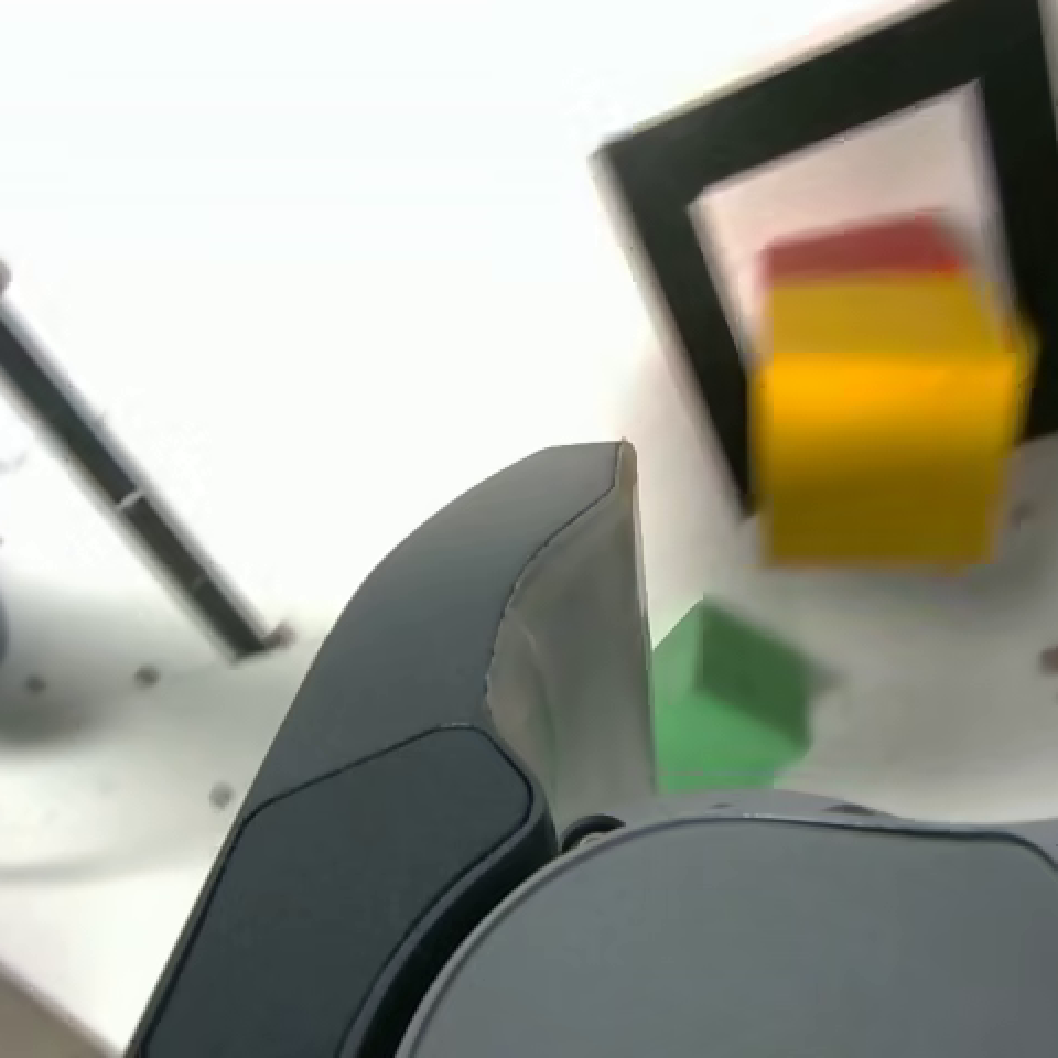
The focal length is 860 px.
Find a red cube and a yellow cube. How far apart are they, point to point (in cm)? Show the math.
Red cube: pixel (865, 252), depth ~ 18.3 cm
Yellow cube: pixel (891, 433), depth ~ 13.9 cm
Gap across the image ~ 4.4 cm
Depth gap = 18.3 - 13.9 = 4.4 cm
Distance = sqrt(gap across the image**2 + depth gap**2) = sqrt(4.4**2 + 4.4**2) = 6.2 cm
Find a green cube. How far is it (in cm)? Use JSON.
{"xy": [726, 693], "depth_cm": 23.7}
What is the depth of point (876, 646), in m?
0.267
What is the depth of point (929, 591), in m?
0.253
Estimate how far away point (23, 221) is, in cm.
22.3
